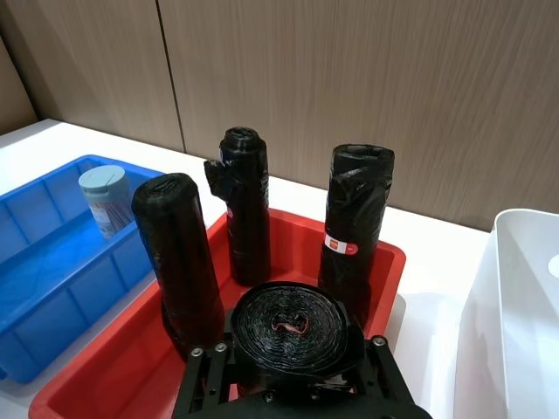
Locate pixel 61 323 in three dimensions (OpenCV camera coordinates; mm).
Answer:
(-184, 97, 290)

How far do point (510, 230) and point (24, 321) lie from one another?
15.29 inches

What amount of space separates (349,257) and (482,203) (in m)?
0.245

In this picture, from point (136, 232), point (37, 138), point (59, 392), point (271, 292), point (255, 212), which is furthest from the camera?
point (37, 138)

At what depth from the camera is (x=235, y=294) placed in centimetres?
35.3

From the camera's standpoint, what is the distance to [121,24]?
1.713 ft

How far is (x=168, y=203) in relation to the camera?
0.668ft

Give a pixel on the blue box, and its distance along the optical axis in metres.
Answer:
(44, 263), 0.391 metres

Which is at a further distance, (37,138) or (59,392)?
(37,138)

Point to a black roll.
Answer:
(292, 328)

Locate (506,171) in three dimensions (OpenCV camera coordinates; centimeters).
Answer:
(25.8, -4.4, 38.6)

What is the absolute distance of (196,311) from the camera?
0.842 ft

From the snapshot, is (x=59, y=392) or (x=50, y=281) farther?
(x=50, y=281)

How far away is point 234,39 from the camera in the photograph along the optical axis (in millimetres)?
453

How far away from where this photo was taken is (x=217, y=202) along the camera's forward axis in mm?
498

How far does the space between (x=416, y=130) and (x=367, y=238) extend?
0.676 ft

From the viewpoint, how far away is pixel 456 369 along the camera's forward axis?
289 millimetres

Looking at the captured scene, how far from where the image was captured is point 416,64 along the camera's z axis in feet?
1.214

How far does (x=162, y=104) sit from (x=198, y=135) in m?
0.081
